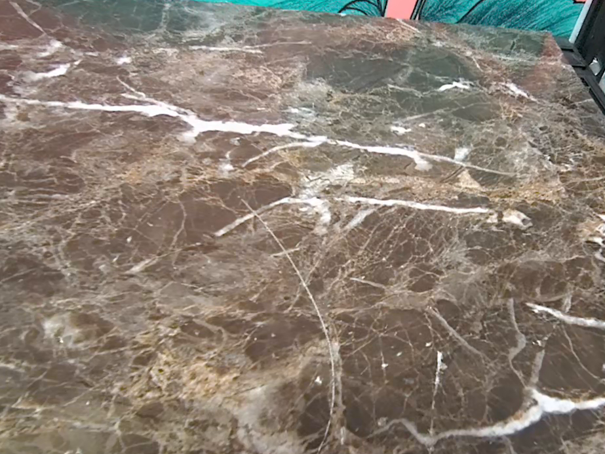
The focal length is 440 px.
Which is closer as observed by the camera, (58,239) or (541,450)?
(541,450)

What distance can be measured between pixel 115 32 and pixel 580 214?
325 millimetres

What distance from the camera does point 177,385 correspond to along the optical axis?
179 millimetres

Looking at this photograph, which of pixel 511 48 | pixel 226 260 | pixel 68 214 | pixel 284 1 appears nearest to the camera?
pixel 226 260

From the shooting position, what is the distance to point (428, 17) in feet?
1.369

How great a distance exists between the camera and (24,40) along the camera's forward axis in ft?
1.107

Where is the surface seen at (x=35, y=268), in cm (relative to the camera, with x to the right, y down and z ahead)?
(-10.9, 1.8, 21.9)

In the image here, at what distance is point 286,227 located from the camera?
0.229m

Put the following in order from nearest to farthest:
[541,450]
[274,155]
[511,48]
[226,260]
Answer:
[541,450] < [226,260] < [274,155] < [511,48]

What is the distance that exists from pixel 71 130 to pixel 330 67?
0.526 ft

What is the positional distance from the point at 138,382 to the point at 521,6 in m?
0.432

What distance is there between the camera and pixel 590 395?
16.2 cm

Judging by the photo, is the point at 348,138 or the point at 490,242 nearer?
the point at 490,242

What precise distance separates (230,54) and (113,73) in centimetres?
7.2

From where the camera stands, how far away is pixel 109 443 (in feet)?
0.550

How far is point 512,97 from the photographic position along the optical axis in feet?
1.007

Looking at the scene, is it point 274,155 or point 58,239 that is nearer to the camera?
point 58,239

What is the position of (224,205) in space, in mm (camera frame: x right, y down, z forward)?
(-36, -9, 241)

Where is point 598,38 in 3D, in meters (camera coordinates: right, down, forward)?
(0.292, -0.176, 0.394)

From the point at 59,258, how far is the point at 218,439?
0.108 m

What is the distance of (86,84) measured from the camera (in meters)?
0.308

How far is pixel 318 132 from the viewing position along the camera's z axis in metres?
0.280
